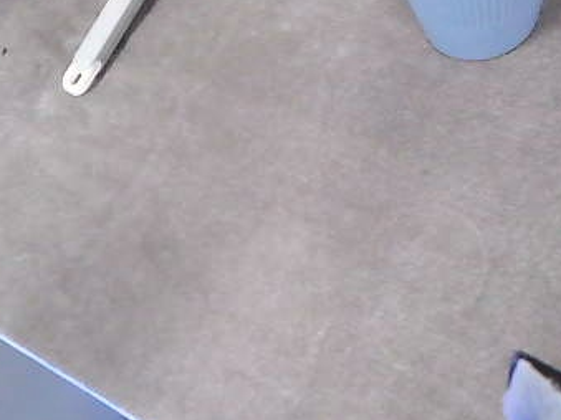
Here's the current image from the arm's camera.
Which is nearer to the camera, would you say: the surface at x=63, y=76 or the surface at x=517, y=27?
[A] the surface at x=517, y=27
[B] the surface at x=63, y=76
A
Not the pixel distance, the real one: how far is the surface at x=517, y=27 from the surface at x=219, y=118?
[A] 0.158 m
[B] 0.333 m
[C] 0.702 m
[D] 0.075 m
A
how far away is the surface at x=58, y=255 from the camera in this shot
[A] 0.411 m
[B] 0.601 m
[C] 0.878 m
A
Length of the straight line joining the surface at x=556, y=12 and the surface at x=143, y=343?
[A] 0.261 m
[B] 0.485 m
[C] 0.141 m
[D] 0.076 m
A
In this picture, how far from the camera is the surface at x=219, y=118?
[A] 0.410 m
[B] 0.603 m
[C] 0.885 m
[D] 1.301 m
A
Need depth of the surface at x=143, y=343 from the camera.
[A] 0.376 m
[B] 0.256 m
A
